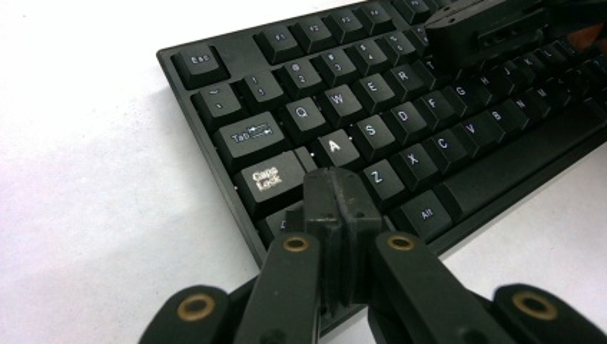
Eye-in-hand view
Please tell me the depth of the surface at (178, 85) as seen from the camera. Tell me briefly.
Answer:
I'd estimate 0.127 m.
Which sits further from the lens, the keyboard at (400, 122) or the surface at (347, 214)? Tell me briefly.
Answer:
The keyboard at (400, 122) sits farther back.
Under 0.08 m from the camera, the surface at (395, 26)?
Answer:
no
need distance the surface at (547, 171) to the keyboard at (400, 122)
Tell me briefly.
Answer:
The distance is about 0.078 m.
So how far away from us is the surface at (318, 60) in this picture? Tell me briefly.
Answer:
It's roughly 0.143 m from the lens.
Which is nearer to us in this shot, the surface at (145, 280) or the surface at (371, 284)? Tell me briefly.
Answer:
I'd say the surface at (371, 284).
